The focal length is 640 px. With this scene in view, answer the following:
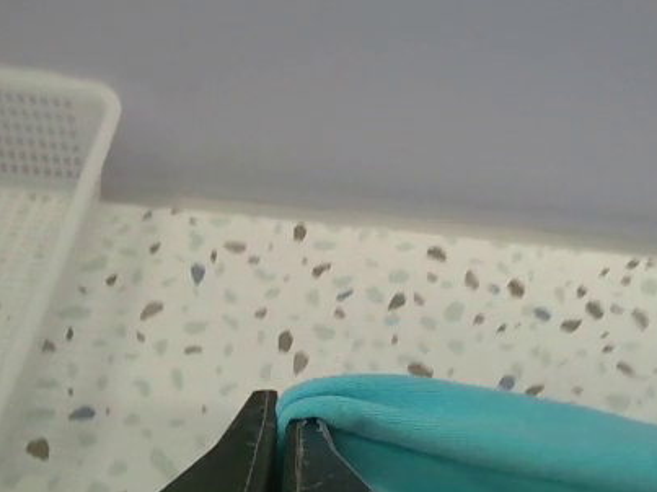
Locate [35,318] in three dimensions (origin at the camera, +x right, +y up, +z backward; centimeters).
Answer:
(-18.8, -4.6, -40.0)

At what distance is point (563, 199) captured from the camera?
615 millimetres

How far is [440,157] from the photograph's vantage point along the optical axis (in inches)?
23.19

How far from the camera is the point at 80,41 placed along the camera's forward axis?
0.525 meters

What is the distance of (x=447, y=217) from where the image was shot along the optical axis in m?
0.627

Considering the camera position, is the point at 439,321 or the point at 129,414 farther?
the point at 439,321

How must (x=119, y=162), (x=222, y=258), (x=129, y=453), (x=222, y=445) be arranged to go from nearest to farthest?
(x=222, y=445) → (x=129, y=453) → (x=222, y=258) → (x=119, y=162)

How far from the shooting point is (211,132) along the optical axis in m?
0.586

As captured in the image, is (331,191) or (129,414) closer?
(129,414)

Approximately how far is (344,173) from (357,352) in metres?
0.181

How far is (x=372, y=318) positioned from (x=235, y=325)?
0.381 ft

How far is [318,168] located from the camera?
0.609 metres

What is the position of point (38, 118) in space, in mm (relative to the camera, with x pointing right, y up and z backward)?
(-255, 112, -564)

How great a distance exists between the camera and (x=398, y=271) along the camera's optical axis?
577mm

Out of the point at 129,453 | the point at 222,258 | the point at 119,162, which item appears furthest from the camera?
the point at 119,162

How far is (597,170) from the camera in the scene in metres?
0.585

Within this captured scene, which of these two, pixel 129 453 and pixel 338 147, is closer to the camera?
pixel 129 453

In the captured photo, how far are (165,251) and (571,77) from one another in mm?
370

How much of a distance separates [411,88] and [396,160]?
77mm

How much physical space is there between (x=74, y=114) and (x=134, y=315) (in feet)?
0.602

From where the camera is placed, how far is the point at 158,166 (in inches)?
24.50

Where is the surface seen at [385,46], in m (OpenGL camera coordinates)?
(0.044, 0.154, -0.509)

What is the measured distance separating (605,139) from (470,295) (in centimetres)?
17.7
